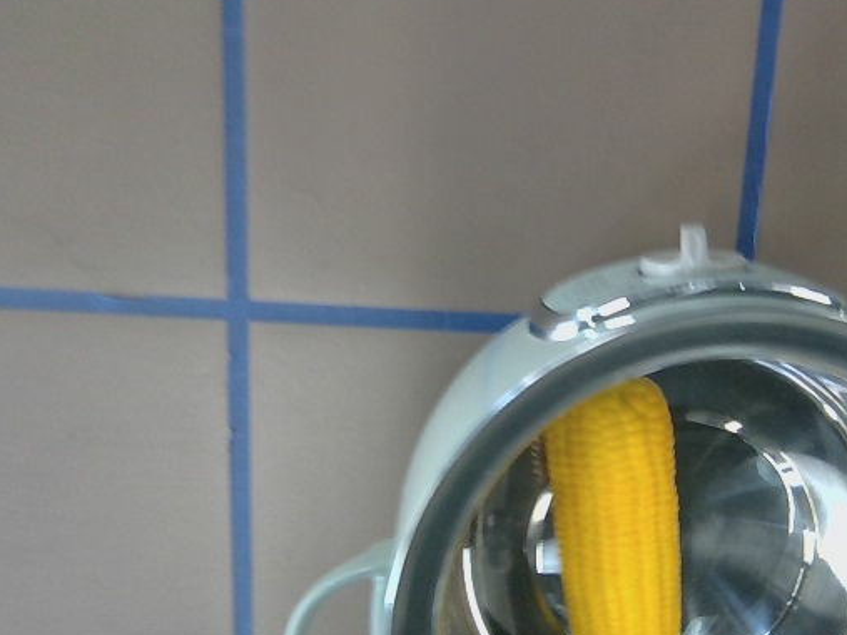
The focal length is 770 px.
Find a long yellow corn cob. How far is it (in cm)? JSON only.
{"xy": [610, 452], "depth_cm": 29.2}
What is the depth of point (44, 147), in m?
0.342
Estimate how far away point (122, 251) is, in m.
0.353
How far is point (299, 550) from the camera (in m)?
0.386
